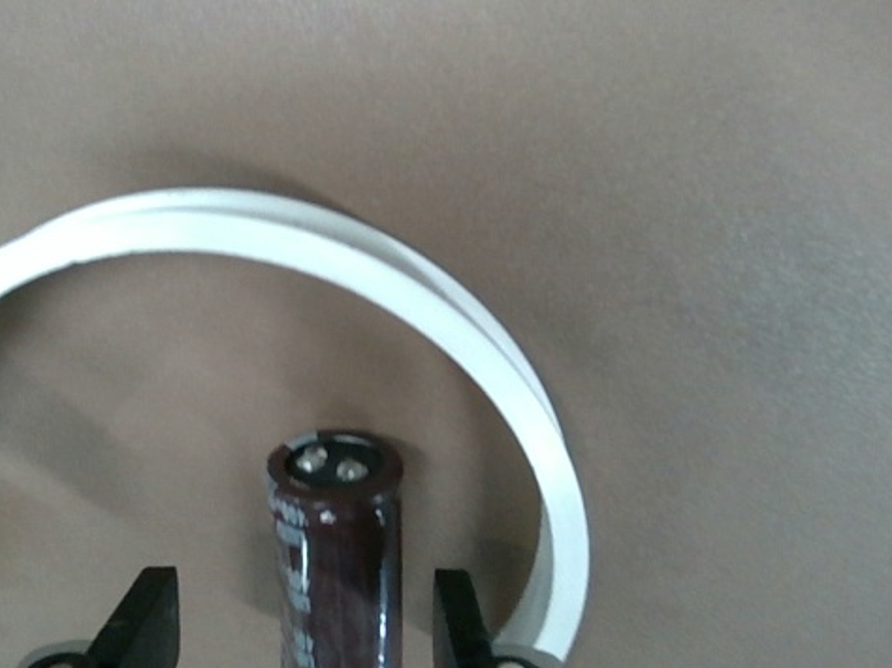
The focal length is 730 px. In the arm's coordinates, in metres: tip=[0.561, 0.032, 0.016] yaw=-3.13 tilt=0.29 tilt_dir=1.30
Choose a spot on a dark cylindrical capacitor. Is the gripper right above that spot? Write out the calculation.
Dark cylindrical capacitor: pixel (337, 572)
Spot straight below the gripper: (302, 630)
Offset right in the image ≈ 0.009 m
Offset up in the image ≈ 0.021 m
Image right, in the arm's axes = (cos(yaw), sin(yaw)) = (cos(-3.13), sin(-3.13)) = (-1.000, -0.012)
Image up, in the arm's axes = (-sin(yaw), cos(yaw)) = (0.012, -1.000)
Move = offset right · image right + offset up · image up = 0.009 · (-1.000, -0.012) + 0.021 · (0.012, -1.000) = (-0.009, -0.021) m
Goal = tip + move = (0.561, 0.032) + (-0.009, -0.021) = (0.552, 0.011) m
Length of the move = √((-0.009)² + (-0.021)²) = 0.023 m
Lined up (within 0.02 m)? 0.023 ≥ 0.02, so no
